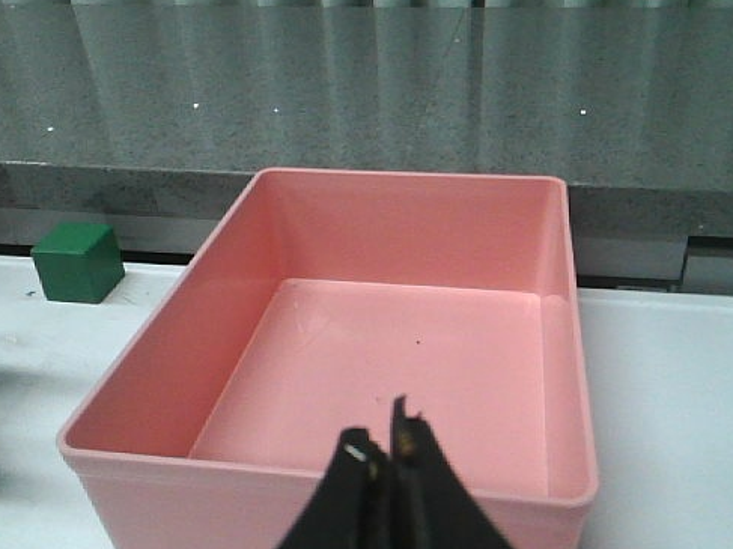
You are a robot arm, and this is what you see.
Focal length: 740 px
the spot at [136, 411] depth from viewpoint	15.7 in
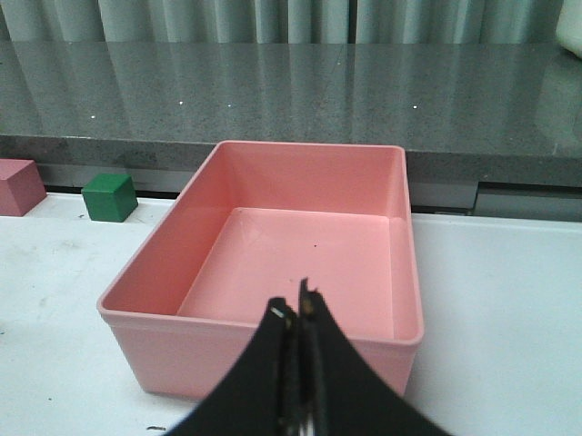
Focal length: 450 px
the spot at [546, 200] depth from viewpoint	22.9 in
